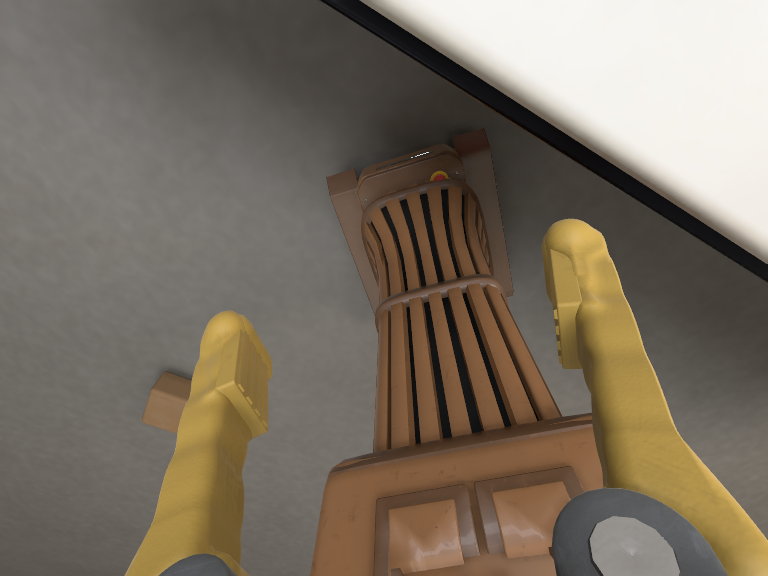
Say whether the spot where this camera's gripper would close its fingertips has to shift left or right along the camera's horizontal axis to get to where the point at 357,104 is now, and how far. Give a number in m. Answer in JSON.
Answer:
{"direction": "left", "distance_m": 0.079}

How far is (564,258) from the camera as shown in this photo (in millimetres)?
107

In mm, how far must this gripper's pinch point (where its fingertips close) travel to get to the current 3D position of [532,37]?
283

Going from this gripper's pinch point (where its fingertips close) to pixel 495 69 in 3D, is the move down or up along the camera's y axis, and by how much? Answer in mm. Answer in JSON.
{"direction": "up", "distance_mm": 184}

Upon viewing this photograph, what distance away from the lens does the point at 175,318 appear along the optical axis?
4.852ft

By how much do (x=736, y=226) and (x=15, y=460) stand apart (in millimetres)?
2847

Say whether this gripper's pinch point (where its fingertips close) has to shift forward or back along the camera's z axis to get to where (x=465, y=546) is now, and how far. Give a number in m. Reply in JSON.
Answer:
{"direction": "forward", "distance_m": 0.189}

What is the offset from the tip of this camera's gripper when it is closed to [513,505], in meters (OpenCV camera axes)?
(0.111, 0.188, 0.204)

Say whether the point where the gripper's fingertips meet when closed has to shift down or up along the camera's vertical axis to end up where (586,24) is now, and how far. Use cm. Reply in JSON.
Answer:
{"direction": "up", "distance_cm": 20.8}

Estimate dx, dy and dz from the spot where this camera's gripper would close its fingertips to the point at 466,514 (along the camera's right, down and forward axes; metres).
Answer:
(0.071, 0.200, 0.211)

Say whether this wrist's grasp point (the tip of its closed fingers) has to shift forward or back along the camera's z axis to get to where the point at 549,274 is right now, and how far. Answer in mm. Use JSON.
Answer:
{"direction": "back", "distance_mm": 21}

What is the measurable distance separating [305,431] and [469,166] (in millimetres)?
1388

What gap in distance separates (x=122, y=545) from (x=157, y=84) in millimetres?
2657

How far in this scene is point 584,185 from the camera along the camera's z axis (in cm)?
120.5

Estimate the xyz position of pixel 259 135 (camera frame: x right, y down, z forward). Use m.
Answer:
(-0.370, -0.453, 1.140)

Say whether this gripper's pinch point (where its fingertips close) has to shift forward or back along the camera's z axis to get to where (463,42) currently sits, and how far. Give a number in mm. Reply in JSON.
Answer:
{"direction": "forward", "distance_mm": 169}

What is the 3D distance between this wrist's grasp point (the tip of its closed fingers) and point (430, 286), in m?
0.611

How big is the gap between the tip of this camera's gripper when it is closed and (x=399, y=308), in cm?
58.7

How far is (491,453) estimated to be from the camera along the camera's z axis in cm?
39.7

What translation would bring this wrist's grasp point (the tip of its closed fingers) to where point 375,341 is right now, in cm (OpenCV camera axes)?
(-3.7, 20.8, 138.9)
